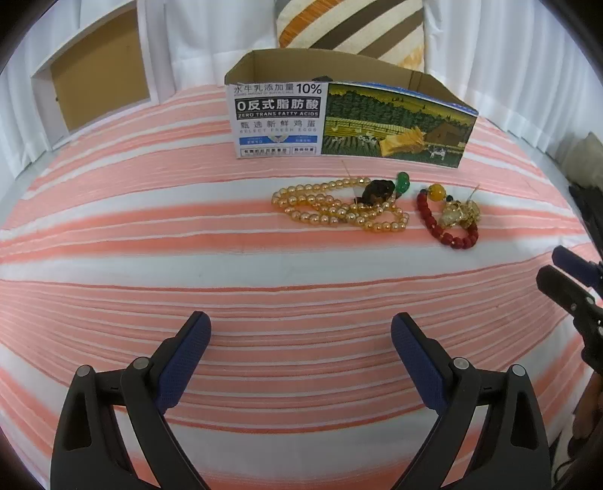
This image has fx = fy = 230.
<question>Checking: how far is point x=163, y=363 from my camera right now? Use a full sentence.</question>
<answer>In this image, the depth of point x=163, y=363 is roughly 6.6 cm.</answer>
<question>Checking: how far is point x=218, y=160 from my camera right now? Use a full sentence.</question>
<answer>In this image, the depth of point x=218, y=160 is roughly 21.7 cm.</answer>
<question>Checking: how far is point x=407, y=400 from my camera right now? Use a full sentence.</question>
<answer>In this image, the depth of point x=407, y=400 is roughly 9.3 cm.</answer>
